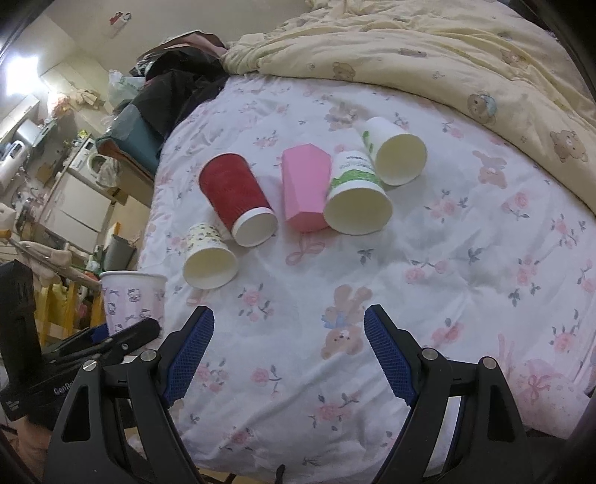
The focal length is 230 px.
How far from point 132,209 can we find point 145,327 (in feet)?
6.93

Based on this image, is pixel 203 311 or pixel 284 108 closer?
pixel 203 311

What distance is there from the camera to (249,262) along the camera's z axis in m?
0.30

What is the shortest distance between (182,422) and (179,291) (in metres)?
0.20

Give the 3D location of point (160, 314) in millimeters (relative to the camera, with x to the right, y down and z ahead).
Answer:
(-112, 58, 172)

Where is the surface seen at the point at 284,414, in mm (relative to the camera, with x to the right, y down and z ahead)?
(-5, 167, 186)

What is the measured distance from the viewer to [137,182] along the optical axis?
0.80m

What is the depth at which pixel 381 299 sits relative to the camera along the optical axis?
0.697ft

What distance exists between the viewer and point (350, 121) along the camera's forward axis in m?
0.34

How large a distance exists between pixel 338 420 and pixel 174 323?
10.33 inches

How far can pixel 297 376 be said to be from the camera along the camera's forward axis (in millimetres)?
209

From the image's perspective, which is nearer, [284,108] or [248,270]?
[248,270]

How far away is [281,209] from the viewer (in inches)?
12.55

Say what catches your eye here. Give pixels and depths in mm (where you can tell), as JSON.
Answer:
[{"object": "cream duvet", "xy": [447, 55]}, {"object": "floral bedsheet", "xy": [466, 261], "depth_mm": 183}]

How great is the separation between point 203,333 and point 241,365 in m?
0.17

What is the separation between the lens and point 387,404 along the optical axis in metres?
0.16

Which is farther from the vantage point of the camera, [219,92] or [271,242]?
[219,92]

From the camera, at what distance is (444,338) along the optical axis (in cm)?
16.4
